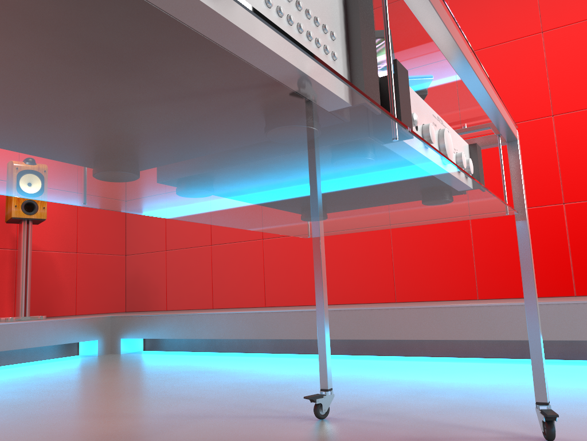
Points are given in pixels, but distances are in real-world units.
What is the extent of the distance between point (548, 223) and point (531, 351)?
1938mm

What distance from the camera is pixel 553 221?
9.16 ft

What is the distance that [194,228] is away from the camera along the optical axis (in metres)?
4.16

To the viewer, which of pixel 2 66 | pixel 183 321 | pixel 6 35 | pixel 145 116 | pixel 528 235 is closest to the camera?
pixel 6 35

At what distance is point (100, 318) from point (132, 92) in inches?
129

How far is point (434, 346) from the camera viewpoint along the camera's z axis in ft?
8.10

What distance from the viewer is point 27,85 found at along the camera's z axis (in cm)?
35

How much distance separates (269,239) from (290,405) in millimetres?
2285

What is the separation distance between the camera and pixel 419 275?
10.3 feet

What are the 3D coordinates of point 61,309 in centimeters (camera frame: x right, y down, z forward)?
(-181, 70, 397)

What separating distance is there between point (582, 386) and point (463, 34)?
1.34m

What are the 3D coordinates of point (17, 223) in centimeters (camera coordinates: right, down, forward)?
(-184, 2, 340)

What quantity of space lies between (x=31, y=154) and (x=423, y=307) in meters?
2.05

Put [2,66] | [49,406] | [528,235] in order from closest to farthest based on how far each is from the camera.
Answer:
1. [2,66]
2. [528,235]
3. [49,406]

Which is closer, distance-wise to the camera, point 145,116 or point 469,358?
point 145,116

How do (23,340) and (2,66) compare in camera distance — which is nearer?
(2,66)

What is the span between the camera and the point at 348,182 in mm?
702

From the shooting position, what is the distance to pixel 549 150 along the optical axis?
2.84 meters

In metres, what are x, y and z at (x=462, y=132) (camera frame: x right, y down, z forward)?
(0.38, -0.20, 1.15)

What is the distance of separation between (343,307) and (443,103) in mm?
1853

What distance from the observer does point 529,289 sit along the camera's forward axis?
112cm

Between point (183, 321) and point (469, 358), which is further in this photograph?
point (183, 321)

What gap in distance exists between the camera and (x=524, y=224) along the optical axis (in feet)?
3.72
